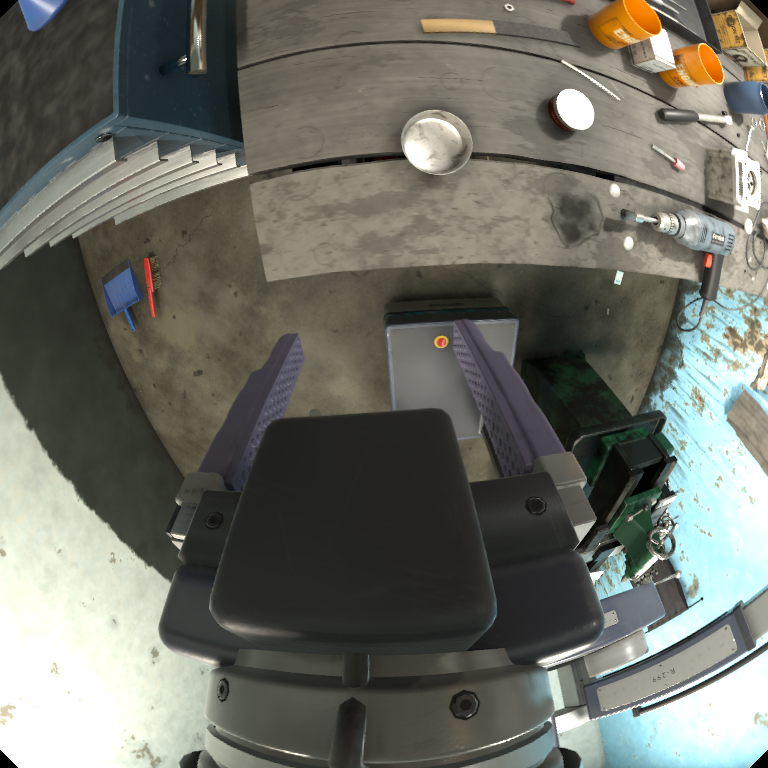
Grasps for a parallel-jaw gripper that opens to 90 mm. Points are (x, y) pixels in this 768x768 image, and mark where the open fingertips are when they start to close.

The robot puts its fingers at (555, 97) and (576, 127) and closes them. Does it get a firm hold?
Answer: No

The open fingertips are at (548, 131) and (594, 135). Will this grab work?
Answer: No

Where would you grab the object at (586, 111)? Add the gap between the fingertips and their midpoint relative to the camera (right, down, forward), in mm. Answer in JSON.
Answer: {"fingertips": [[553, 86], [579, 137]], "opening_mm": 84, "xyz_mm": [256, -380, 278]}

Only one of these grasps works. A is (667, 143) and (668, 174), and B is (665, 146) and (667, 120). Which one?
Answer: A

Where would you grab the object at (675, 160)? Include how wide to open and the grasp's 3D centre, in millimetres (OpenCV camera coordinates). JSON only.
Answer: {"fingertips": [[667, 175], [670, 143]], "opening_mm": 63, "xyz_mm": [485, -382, 287]}

